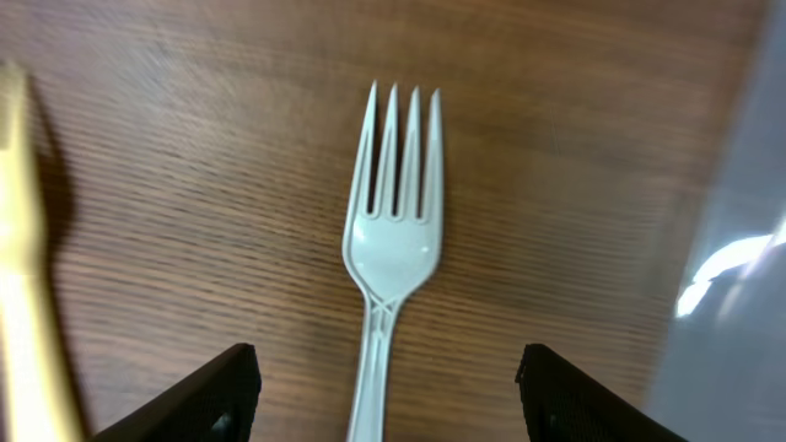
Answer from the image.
the yellow fork at 42,411 sideways correction - 0.106 meters left
distance, fingertips to the white plastic fork at 391,237 - 0.038 meters
jaw tips to the yellow fork at 42,411 forward along the gripper's pointing direction - 0.012 meters
vertical error from the gripper's centerline to the yellow fork at 42,411, wrist view - 0.033 meters down
